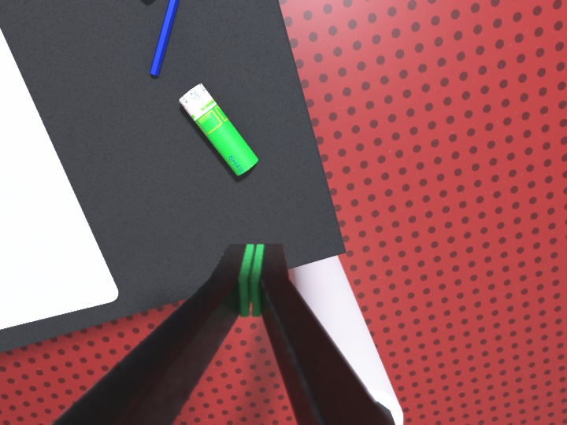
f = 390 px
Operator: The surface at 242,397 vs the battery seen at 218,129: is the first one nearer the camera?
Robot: no
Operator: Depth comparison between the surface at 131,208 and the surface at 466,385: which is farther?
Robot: surface at 466,385
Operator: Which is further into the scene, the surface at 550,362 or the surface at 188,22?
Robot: surface at 550,362
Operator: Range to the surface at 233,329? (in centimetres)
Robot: 109.7
